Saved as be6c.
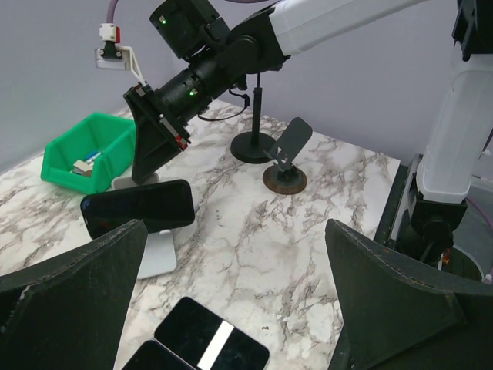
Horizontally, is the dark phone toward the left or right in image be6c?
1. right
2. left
2
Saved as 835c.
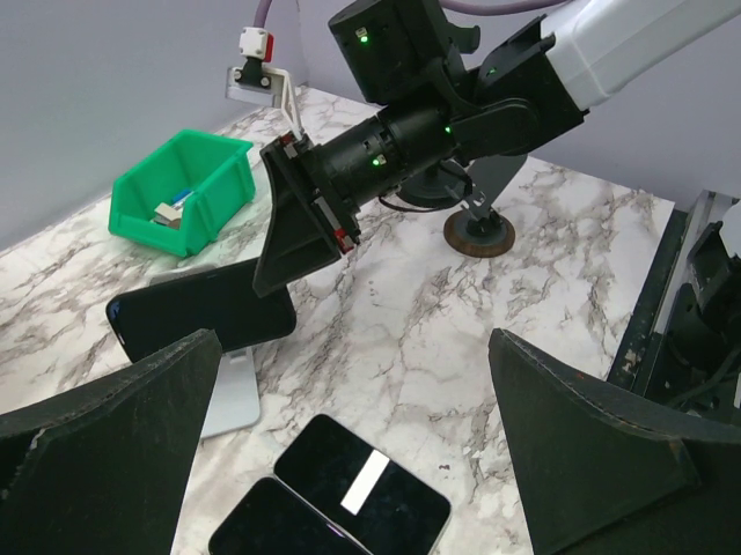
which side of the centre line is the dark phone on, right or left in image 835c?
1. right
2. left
2
